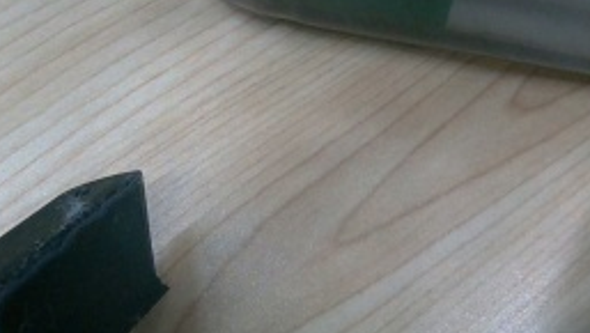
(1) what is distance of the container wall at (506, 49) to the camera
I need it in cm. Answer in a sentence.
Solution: In this image, the depth of the container wall at (506, 49) is roughly 10.7 centimetres.
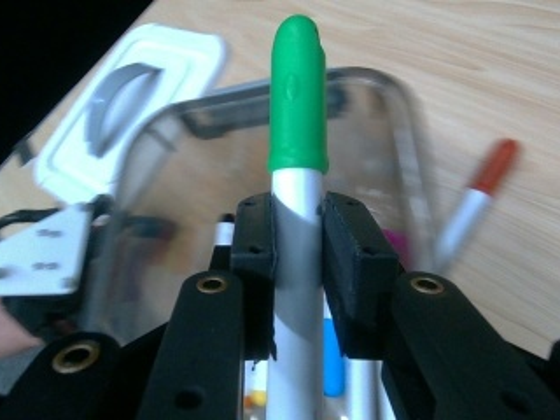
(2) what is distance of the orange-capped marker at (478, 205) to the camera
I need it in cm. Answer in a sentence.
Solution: In this image, the depth of the orange-capped marker at (478, 205) is roughly 26.0 centimetres.
